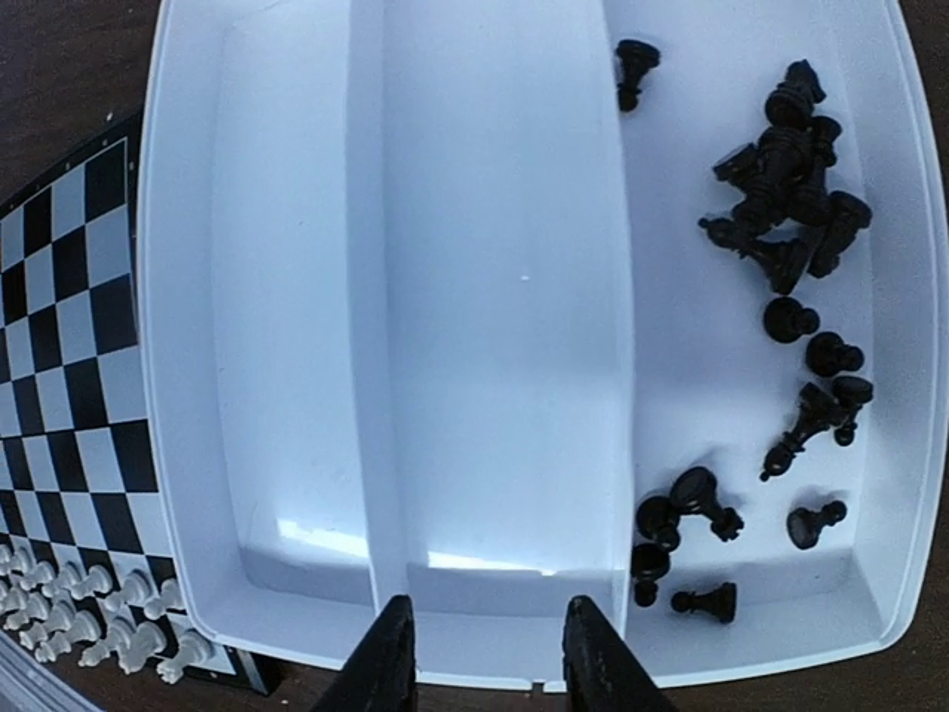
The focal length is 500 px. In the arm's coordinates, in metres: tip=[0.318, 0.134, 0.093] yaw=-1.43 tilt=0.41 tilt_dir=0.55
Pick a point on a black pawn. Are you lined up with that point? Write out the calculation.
Black pawn: pixel (719, 601)
Spot straight below the gripper: (527, 498)
Error right in the picture ≈ 0.071 m
Error up in the picture ≈ -0.038 m
Picture right, in the arm's axes = (cos(yaw), sin(yaw)) = (cos(-1.43), sin(-1.43)) = (0.140, -0.990)
Picture up, in the arm's axes = (-sin(yaw), cos(yaw)) = (0.990, 0.140)
Move = error right · picture right + error up · picture up = 0.071 · (0.140, -0.990) + (-0.038) · (0.990, 0.140) = (-0.028, -0.076) m
Goal = tip + move = (0.318, 0.134) + (-0.028, -0.076) = (0.290, 0.058) m
Length of the move = √((-0.028)² + (-0.076)²) = 0.081 m
Lined up (within 0.02 m)? 0.081 ≥ 0.02, so no
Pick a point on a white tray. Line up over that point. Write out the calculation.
White tray: pixel (401, 196)
Spot straight below the gripper: (527, 498)
Error right in the picture ≈ -0.042 m
Error up in the picture ≈ 0.106 m
Picture right, in the arm's axes = (cos(yaw), sin(yaw)) = (cos(-1.43), sin(-1.43)) = (0.140, -0.990)
Picture up, in the arm's axes = (-sin(yaw), cos(yaw)) = (0.990, 0.140)
Move = error right · picture right + error up · picture up = -0.042 · (0.140, -0.990) + 0.106 · (0.990, 0.140) = (0.099, 0.056) m
Goal = tip + move = (0.318, 0.134) + (0.099, 0.056) = (0.417, 0.190) m
Length of the move = √(0.099² + 0.056²) = 0.114 m
Lined up already (within 0.02 m)? 0.114 ≥ 0.02, so no
